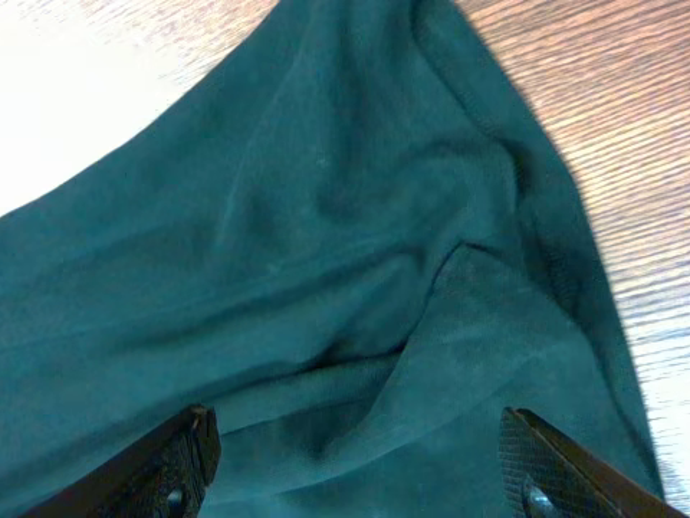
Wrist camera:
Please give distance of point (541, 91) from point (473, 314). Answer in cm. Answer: 9.2 centimetres
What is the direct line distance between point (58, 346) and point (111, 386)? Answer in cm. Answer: 3.7 centimetres
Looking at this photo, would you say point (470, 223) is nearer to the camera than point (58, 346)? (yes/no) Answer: Yes
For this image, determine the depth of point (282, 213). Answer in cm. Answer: 20.7 centimetres
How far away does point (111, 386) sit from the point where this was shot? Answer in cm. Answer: 24.3 centimetres
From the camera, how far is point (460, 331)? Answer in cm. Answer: 19.0 centimetres
